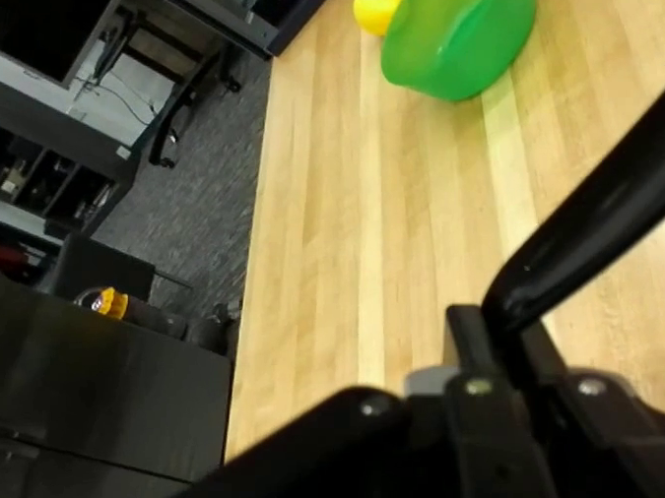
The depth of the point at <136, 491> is 2.5 meters.
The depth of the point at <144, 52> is 4.9 meters.
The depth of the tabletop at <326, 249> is 0.6 meters.
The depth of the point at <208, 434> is 2.7 meters.
